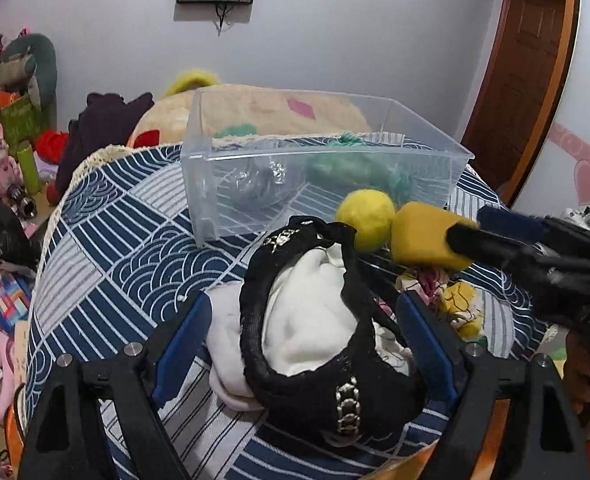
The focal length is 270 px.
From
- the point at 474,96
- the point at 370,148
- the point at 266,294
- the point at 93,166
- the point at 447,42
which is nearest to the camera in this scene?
the point at 266,294

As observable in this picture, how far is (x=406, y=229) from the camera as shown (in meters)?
0.15

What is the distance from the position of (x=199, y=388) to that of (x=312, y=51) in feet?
5.41

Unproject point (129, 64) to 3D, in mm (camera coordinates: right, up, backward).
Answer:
(-912, 923, -1028)

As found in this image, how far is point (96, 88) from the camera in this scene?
3.389 feet

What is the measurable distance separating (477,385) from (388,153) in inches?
6.53

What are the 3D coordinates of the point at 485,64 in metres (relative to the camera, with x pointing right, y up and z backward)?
(1.587, 1.440, -1.474)

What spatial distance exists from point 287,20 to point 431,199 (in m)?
1.46

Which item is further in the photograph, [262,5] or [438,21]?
[438,21]

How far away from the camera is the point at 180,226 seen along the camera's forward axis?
207mm

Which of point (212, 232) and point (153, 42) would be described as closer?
point (212, 232)

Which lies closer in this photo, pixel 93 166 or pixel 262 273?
pixel 262 273

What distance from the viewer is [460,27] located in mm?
1271

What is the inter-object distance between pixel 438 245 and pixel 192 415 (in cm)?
16.9

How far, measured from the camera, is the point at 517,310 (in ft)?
0.55

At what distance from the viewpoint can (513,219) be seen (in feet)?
0.48

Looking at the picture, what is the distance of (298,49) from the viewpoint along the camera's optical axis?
1258 mm

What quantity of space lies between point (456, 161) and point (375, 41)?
163.4 centimetres

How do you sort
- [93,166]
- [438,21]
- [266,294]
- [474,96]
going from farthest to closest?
1. [474,96]
2. [438,21]
3. [93,166]
4. [266,294]

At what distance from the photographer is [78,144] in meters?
0.47

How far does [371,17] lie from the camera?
117.9 centimetres

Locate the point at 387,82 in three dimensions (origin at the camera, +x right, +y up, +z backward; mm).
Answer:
(627, 1064, -1529)

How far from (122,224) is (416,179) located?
0.26 metres
